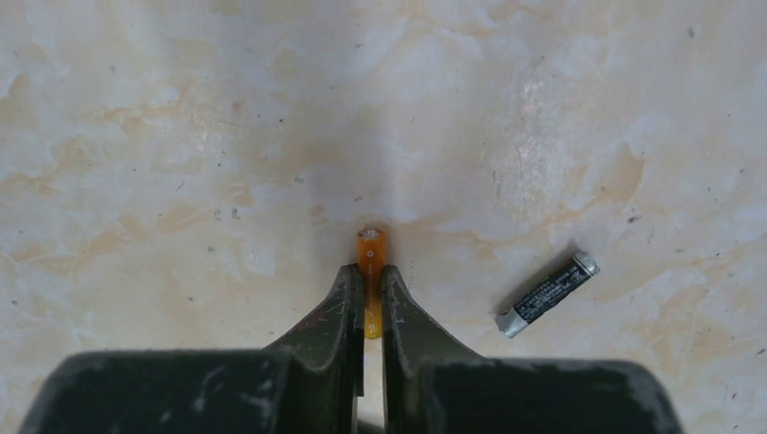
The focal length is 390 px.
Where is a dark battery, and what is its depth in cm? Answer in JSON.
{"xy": [545, 296], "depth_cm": 14.4}
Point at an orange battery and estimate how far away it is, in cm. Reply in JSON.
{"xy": [369, 246], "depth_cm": 14.1}
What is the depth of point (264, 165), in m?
0.139
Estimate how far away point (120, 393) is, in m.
0.032
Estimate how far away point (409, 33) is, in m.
0.121
